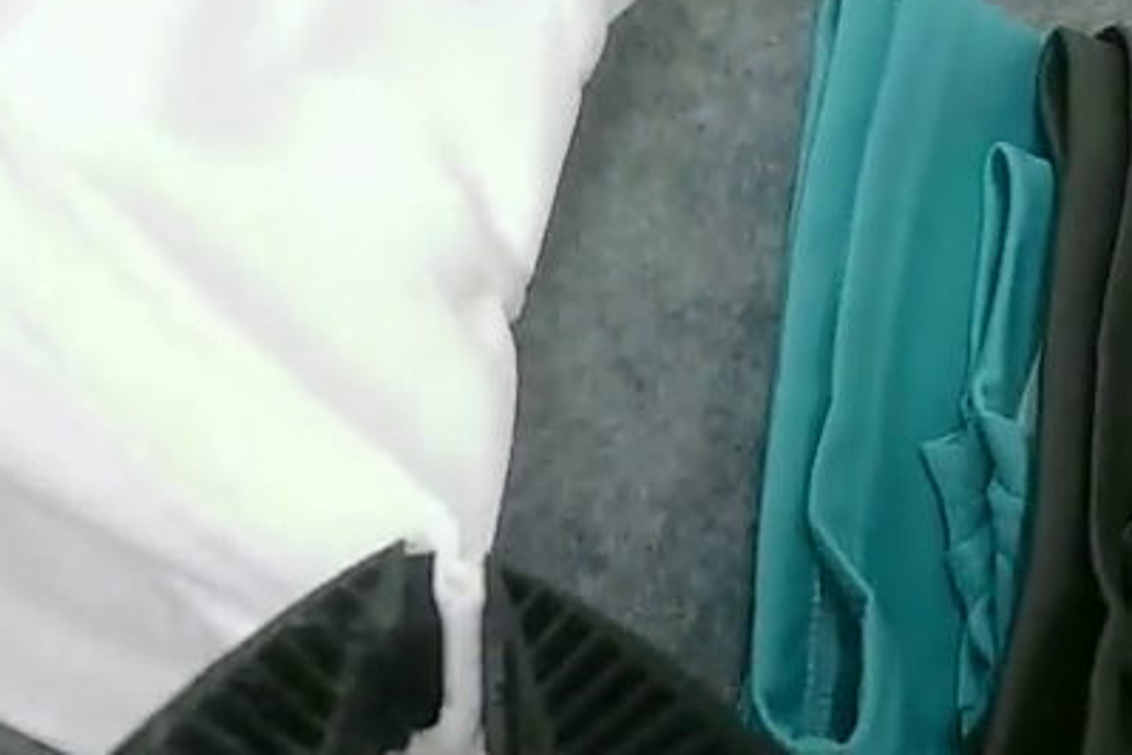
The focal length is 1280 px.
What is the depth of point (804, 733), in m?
0.198
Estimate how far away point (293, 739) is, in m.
0.103
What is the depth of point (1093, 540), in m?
0.205
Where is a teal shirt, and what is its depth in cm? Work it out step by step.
Position in the image: (900, 353)
Edge pixels: (774, 375), (1040, 401)
Span in pixels = sqrt((1040 - 774)**2 + (401 - 375)**2) = 267 px
Real span ~ 4.5 cm
Depth = focal length * real span / span in pixels = 1280 * 4.5 / 267 = 21.6 cm
